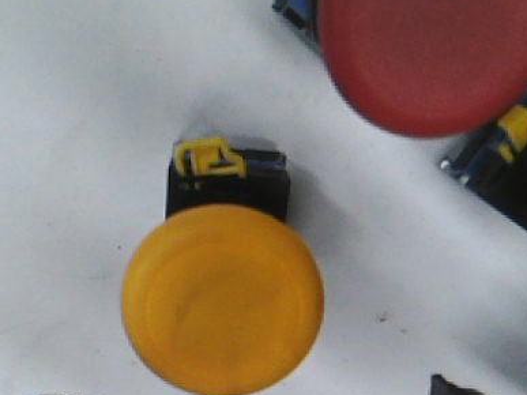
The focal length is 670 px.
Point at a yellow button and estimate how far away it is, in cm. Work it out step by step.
Location: (221, 303)
Edge pixels: (123, 300), (322, 300)
Apparent span = 322 - 123 = 199 px
Actual span ≈ 3.7 cm
Distance = focal length * actual span / apparent span = 670 * 3.7 / 199 = 12.5 cm
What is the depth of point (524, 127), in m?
0.151
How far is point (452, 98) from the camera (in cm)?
10.9
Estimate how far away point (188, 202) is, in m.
0.156
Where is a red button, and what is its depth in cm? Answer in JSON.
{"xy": [430, 60], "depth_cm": 10.6}
